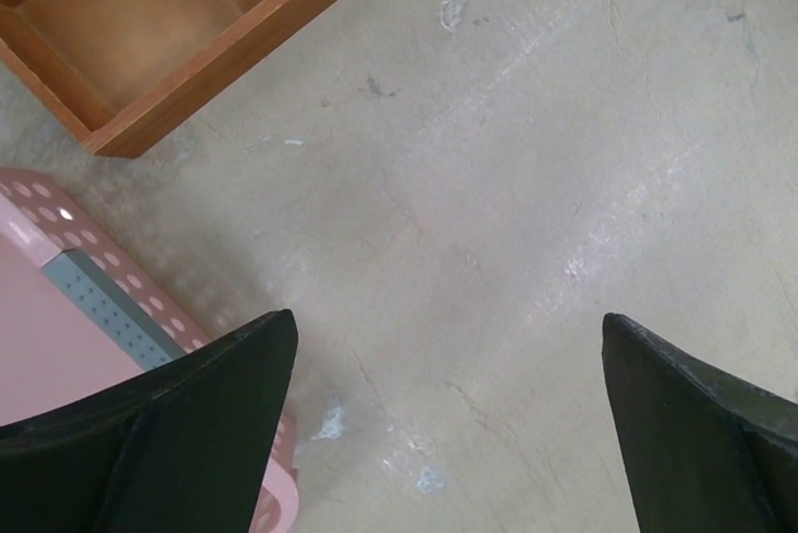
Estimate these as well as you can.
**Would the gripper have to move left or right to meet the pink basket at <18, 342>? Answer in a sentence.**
To line up with the pink basket at <18, 342>, the gripper must shift left.

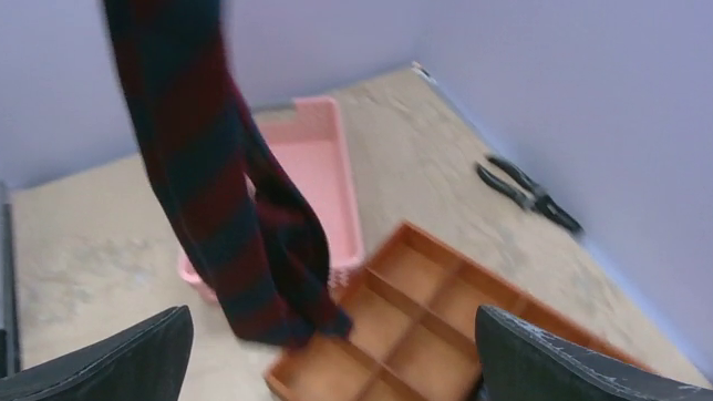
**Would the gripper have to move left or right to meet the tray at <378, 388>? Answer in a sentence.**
To line up with the tray at <378, 388>, the gripper must shift right.

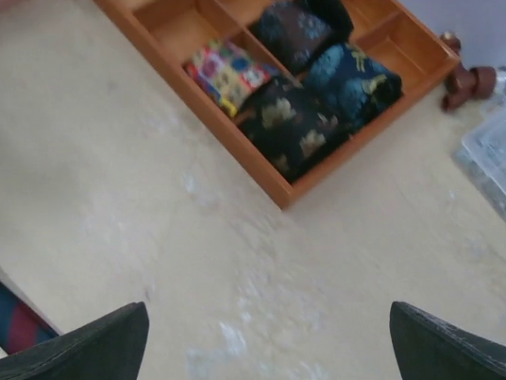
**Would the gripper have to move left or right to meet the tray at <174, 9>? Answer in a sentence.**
To line up with the tray at <174, 9>, the gripper must shift left.

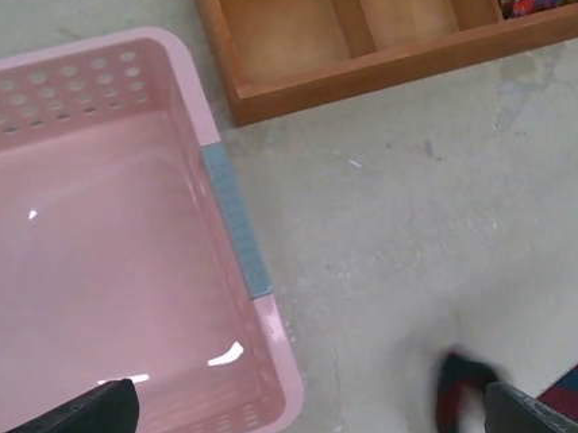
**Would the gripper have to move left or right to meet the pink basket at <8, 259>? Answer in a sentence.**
To line up with the pink basket at <8, 259>, the gripper must shift left.

